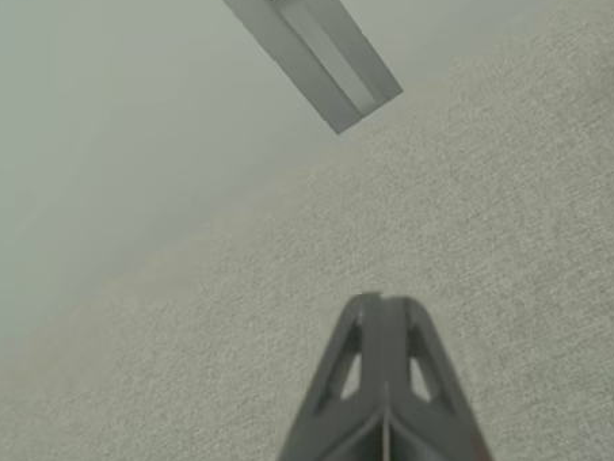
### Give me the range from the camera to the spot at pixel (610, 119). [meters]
0.267 m

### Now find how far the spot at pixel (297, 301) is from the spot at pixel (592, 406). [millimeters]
164 mm

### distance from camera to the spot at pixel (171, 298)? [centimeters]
43.3 cm

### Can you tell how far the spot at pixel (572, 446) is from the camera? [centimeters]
18.4 cm

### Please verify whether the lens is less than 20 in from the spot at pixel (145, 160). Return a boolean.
false

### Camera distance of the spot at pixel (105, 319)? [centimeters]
49.2 cm

